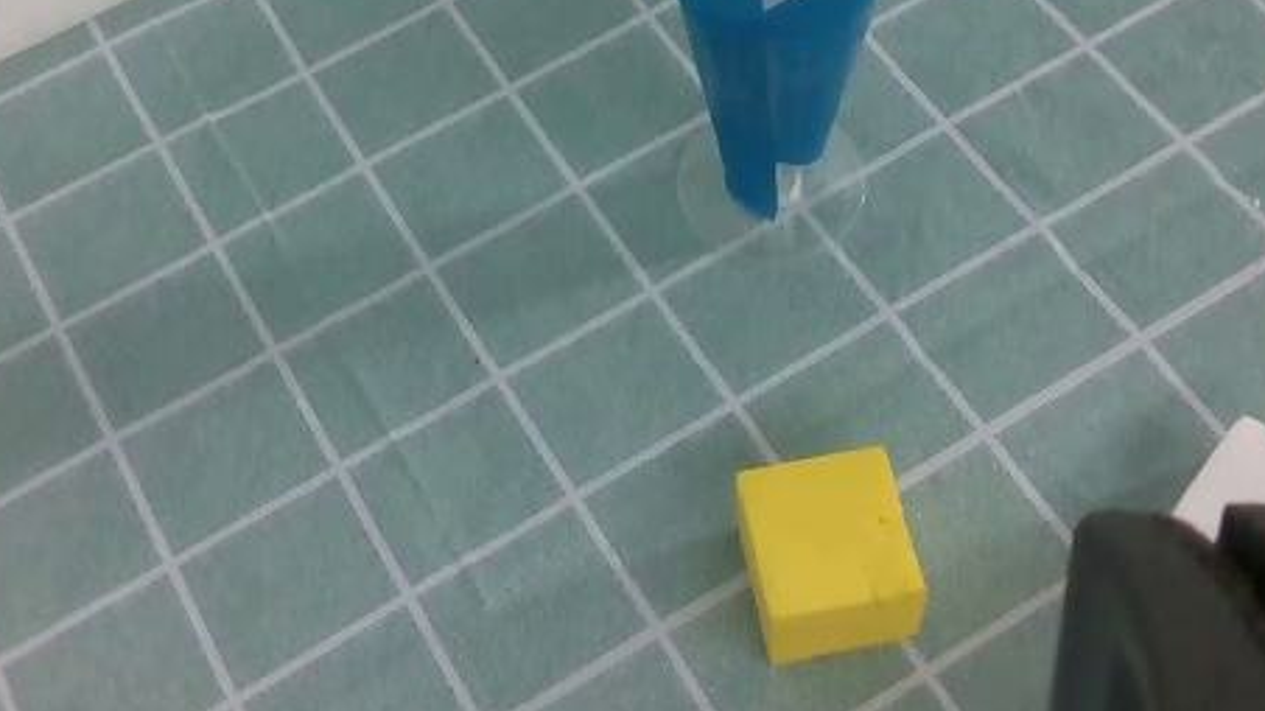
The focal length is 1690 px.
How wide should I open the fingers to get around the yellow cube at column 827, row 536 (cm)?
3.7
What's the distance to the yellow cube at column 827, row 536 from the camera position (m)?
0.398
